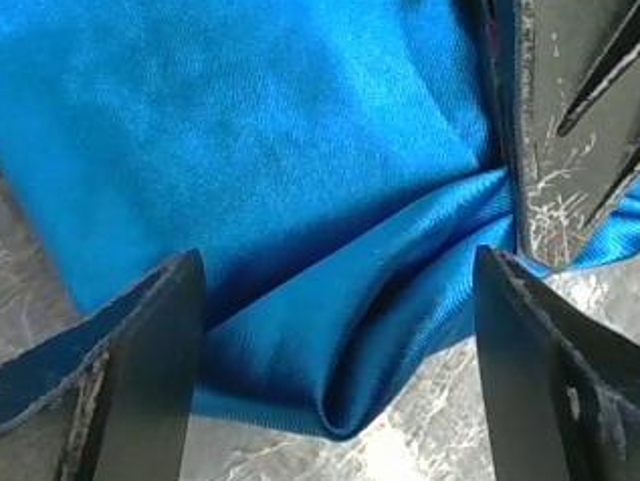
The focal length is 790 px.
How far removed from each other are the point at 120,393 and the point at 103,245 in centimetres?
7.5

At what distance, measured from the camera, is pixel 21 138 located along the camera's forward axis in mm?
159

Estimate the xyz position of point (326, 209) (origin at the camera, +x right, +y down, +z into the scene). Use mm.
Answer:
(1, -7, 183)

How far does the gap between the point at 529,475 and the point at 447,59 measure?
0.114 meters

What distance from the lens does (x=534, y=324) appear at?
0.345ft

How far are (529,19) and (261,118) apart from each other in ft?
0.206

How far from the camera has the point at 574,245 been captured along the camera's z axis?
19.4cm

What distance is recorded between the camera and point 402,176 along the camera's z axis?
18.9cm

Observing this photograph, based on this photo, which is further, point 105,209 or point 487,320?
point 105,209

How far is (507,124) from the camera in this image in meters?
0.186

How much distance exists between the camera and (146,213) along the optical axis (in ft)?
0.554

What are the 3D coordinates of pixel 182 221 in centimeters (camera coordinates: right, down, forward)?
(-2.9, -0.4, 17.1)

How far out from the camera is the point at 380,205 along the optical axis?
7.37 inches

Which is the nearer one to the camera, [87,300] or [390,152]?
[87,300]

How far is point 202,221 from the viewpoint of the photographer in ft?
0.567

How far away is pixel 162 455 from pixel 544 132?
112 mm

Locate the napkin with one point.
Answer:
(174,9)

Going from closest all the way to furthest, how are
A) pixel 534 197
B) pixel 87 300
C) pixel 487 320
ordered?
pixel 487 320, pixel 87 300, pixel 534 197
